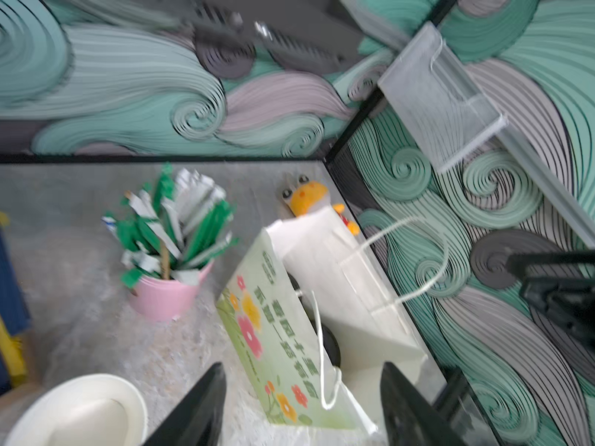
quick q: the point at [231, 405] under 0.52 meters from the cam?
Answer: Yes
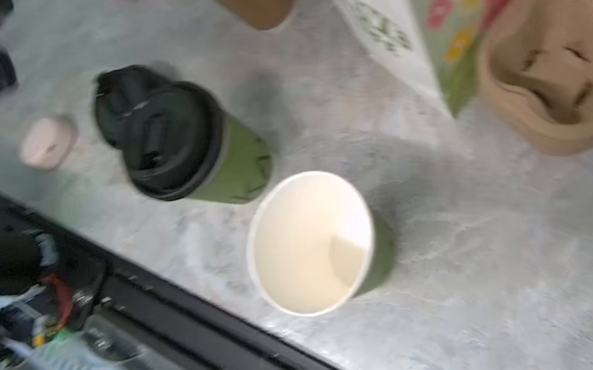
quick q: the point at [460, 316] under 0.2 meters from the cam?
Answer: No
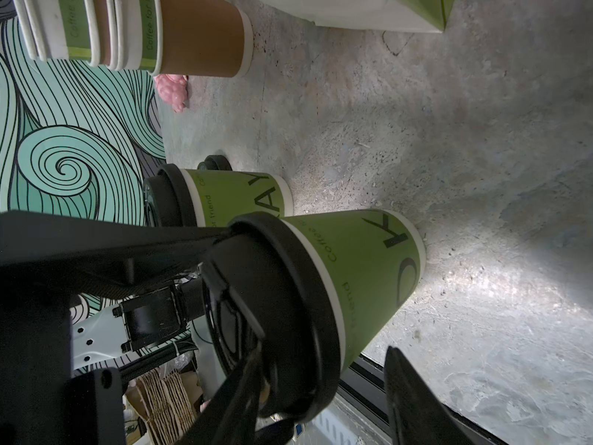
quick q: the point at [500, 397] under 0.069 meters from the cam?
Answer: No
